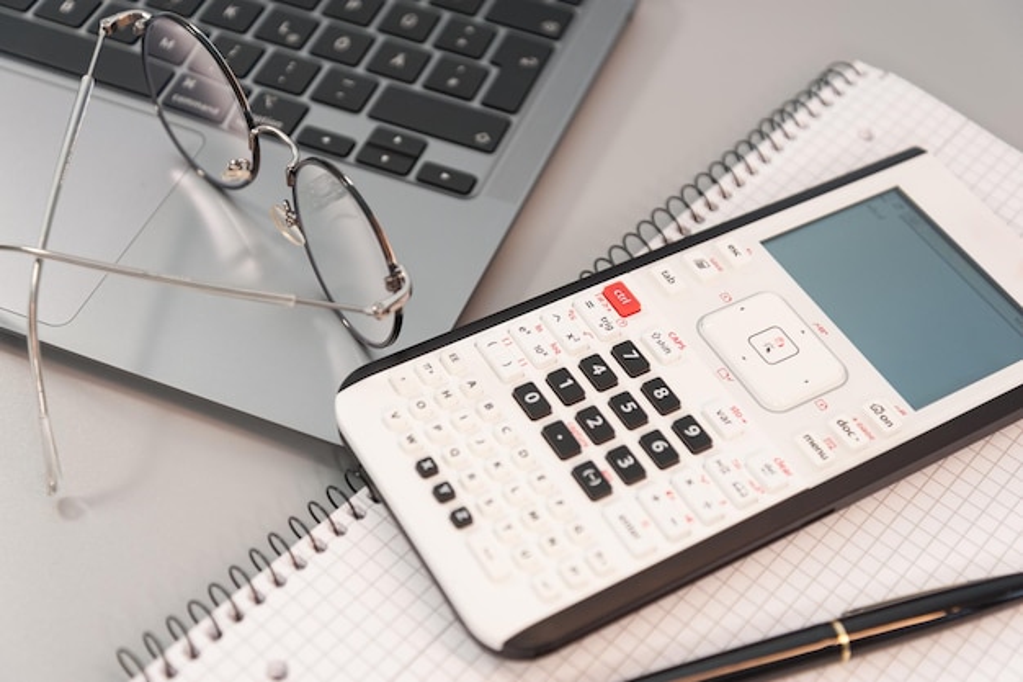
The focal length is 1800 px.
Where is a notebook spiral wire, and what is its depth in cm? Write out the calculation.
Pixel: (729, 170)
Endpoints: (579, 275), (857, 69)
Apparent size = sqrt((857 - 579)^2 + (275 - 69)^2) = 346 px
Actual size ≈ 10.1 cm
Distance from the camera = focal length * actual size / apparent size = 1800 * 10.1 / 346 = 52.5 cm
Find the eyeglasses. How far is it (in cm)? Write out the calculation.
Pixel: (232, 167)
Endpoints: (82, 79), (399, 324)
Apparent size = sqrt((399 - 82)^2 + (324 - 79)^2) = 401 px
Actual size ≈ 10.9 cm
Distance from the camera = focal length * actual size / apparent size = 1800 * 10.9 / 401 = 48.9 cm
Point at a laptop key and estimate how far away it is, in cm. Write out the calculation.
Pixel: (440, 118)
Endpoints: (376, 102), (504, 134)
Apparent size = sqrt((504 - 376)^2 + (134 - 102)^2) = 132 px
Actual size ≈ 3.8 cm
Distance from the camera = focal length * actual size / apparent size = 1800 * 3.8 / 132 = 51.8 cm
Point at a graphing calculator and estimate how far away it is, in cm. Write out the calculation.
Pixel: (693, 401)
Endpoints: (404, 524), (1022, 264)
Apparent size = sqrt((1022 - 404)^2 + (524 - 264)^2) = 670 px
Actual size ≈ 16.8 cm
Distance from the camera = focal length * actual size / apparent size = 1800 * 16.8 / 670 = 45.1 cm
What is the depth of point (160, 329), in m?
0.48
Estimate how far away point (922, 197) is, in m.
0.49
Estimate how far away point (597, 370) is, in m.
0.45
